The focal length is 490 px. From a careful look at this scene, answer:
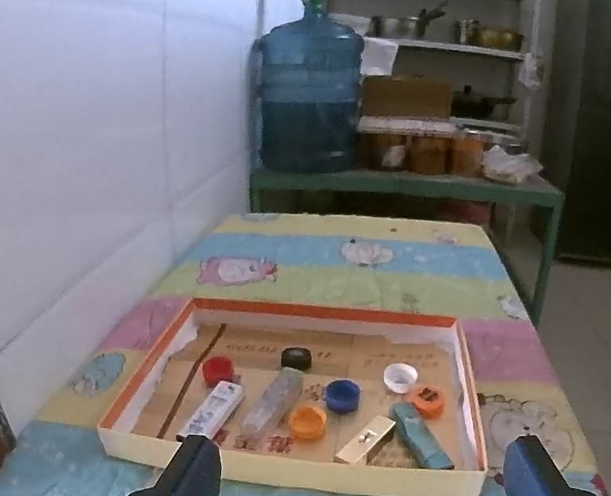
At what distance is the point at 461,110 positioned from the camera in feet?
7.193

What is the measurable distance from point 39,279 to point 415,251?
557mm

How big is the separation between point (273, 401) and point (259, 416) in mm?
20

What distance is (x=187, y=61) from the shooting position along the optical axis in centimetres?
76.7

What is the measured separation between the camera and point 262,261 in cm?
73.3

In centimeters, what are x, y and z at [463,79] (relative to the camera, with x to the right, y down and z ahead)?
(76.1, -86.7, 227.1)

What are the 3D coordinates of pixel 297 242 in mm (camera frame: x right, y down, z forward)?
(-14, -10, 815)

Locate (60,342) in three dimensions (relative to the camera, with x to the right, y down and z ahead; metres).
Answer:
(-0.256, 0.088, 0.456)

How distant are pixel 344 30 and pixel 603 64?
1328mm

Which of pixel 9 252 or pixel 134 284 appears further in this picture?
pixel 134 284

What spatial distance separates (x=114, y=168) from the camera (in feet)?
1.865

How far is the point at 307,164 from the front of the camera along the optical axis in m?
1.250

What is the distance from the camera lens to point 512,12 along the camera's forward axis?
2.174 metres

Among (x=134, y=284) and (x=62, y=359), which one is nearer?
(x=62, y=359)

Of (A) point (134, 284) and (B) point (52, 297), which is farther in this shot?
(A) point (134, 284)

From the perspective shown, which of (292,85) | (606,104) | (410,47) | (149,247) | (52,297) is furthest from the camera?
(410,47)

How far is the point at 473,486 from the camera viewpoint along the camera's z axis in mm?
301

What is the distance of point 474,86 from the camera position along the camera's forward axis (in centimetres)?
227.5

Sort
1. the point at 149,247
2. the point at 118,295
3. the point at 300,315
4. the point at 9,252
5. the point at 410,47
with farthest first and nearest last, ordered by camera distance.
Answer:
the point at 410,47 → the point at 149,247 → the point at 118,295 → the point at 300,315 → the point at 9,252

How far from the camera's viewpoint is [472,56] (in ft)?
7.312

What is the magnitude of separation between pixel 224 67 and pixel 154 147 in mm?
376

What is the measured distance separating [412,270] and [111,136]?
0.453 m

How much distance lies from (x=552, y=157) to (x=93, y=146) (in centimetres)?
210.5
